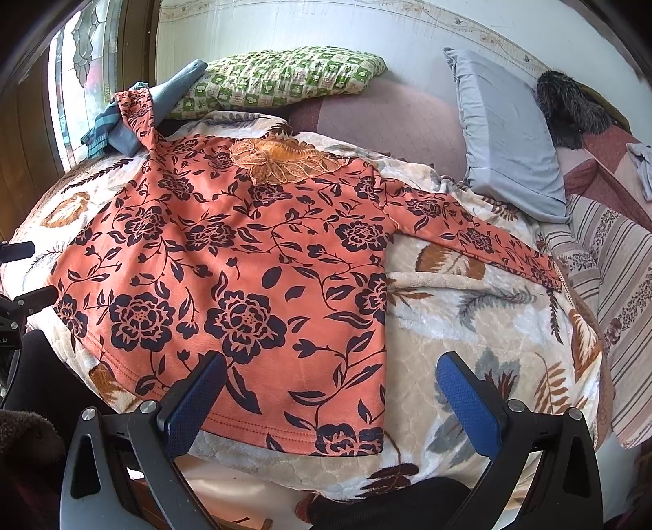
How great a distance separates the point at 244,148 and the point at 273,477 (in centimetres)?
53.4

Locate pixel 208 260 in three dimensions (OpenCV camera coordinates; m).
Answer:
(-0.135, -0.019, 0.255)

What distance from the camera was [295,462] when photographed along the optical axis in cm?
17.5

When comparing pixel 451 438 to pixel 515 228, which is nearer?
pixel 451 438

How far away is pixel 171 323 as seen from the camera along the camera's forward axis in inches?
8.10

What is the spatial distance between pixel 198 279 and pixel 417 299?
9.98 inches

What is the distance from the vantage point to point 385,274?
29.8cm

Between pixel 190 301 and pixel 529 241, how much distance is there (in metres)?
0.71

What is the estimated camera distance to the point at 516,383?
24.3cm

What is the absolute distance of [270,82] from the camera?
49.4 cm

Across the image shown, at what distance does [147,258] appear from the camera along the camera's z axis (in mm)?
228

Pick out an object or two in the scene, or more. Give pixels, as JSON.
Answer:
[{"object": "lace-trimmed neckline", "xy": [285, 163]}]

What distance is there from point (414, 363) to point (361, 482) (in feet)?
0.44

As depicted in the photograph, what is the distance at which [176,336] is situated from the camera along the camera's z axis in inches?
7.93

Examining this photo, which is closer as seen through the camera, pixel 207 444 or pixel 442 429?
pixel 207 444

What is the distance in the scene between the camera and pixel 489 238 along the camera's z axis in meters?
0.44

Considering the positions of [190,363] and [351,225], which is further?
[351,225]

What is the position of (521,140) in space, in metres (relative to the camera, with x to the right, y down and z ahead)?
(0.517, -0.372, 0.457)
